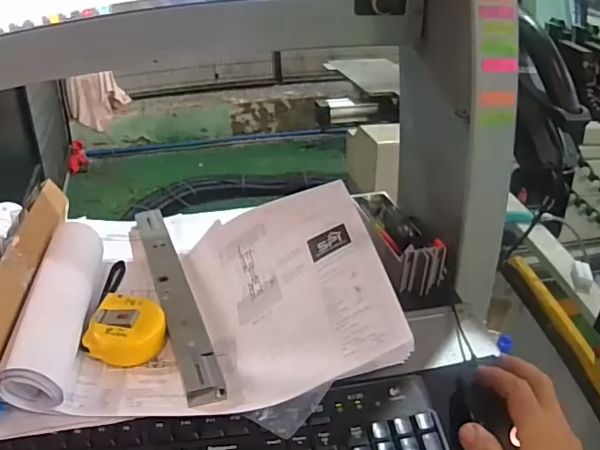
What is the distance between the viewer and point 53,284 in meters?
0.44

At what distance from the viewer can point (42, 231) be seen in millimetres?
515

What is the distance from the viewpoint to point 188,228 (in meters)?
0.63

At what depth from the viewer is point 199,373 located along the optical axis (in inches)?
15.99

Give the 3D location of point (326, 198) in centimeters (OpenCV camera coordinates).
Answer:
(2.5, -2.4, 50.4)

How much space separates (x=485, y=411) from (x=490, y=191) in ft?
0.84

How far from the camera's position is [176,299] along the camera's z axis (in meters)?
0.49

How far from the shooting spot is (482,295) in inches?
24.77

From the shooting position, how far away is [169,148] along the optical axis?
12.969 feet

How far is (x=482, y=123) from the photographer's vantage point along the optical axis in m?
0.54

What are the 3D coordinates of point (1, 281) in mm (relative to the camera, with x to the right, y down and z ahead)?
(-247, 47, 408)

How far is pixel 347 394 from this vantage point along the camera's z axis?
42.8 cm

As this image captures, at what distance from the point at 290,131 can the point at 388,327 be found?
4077mm

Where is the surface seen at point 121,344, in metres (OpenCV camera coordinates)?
(-0.144, 0.098, 0.426)

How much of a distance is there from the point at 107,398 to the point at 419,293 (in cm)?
33.9
